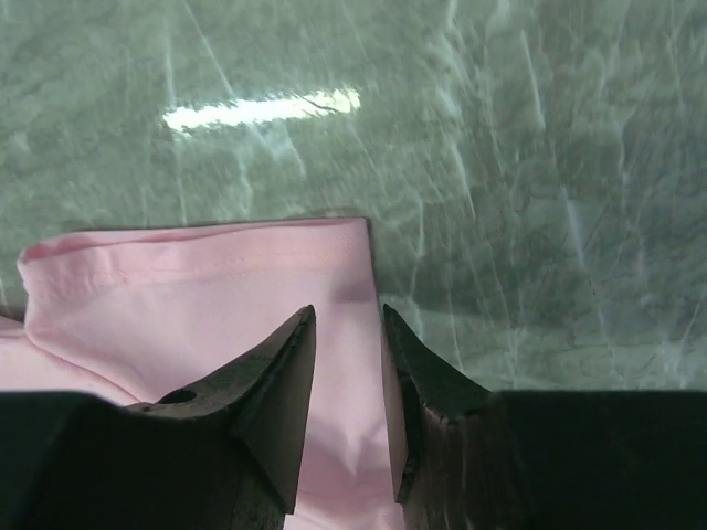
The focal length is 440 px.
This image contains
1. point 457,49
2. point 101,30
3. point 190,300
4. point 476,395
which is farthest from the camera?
point 190,300

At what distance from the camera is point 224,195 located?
162 millimetres

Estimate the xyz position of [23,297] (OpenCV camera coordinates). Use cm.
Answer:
(-17.6, 1.8, 22.4)

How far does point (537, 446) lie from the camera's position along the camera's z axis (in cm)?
3.1

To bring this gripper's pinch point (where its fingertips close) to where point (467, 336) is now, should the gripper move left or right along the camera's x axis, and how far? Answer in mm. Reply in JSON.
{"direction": "right", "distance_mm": 43}

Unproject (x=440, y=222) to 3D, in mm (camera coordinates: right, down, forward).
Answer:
(26, -13, 142)

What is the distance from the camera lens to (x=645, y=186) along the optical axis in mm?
121

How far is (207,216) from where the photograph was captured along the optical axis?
0.553ft

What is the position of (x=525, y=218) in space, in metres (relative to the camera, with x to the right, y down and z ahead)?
(0.050, -0.014, 0.134)

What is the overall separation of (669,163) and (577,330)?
5.7 cm

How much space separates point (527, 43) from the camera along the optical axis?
0.115m

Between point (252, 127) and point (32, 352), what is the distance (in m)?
0.179

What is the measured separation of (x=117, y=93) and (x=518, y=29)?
139 millimetres

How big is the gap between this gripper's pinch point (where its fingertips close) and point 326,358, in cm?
3.7

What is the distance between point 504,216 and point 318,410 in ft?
0.380

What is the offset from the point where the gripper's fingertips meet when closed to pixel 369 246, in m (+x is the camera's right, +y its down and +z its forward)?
(0.008, -0.024, 0.004)

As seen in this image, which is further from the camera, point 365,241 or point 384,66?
point 365,241

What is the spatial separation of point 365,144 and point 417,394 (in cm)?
8.8

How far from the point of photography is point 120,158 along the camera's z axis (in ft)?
0.556

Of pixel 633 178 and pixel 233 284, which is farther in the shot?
pixel 233 284

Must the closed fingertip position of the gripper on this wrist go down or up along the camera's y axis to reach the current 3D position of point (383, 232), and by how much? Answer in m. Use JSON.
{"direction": "up", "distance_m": 0.029}

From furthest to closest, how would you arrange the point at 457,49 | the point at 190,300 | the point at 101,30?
the point at 190,300 > the point at 101,30 > the point at 457,49

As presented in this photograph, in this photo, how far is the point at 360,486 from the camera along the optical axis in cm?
19.8

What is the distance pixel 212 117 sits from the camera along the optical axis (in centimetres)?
15.1

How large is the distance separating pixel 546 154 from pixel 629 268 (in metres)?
0.044

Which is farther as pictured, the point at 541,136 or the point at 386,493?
the point at 386,493

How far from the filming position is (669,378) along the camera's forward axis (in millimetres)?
141
